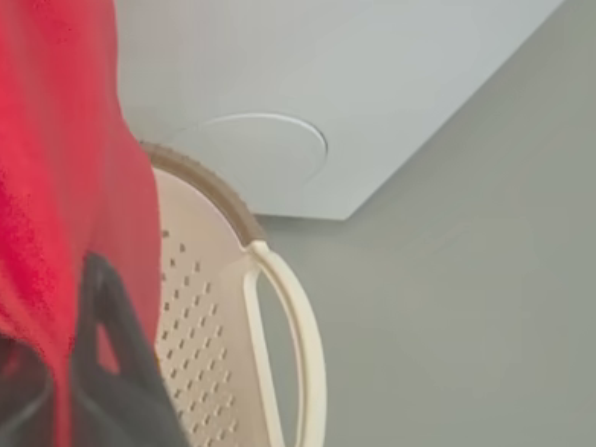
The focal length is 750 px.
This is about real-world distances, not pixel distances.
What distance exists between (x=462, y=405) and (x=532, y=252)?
0.166 metres

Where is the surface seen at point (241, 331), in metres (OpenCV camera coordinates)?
(-0.029, 0.055, 0.389)

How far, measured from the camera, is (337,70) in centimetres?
42.8

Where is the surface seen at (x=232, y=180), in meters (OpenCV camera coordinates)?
(-0.044, -0.028, 0.503)

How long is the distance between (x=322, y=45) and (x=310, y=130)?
7.2 cm

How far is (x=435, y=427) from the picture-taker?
1.846 feet

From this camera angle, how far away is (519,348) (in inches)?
24.76

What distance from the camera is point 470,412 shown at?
580 mm

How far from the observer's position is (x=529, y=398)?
607mm

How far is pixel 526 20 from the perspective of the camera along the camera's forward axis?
42.4cm

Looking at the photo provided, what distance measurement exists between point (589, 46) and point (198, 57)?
598 mm

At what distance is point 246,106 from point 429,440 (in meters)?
0.271

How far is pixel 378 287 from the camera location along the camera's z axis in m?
0.606

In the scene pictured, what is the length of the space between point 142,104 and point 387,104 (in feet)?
0.468

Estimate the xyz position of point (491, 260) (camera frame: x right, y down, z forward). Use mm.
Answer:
(148, 29, 666)

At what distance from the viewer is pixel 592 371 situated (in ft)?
2.116

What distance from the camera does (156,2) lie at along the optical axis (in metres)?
0.353
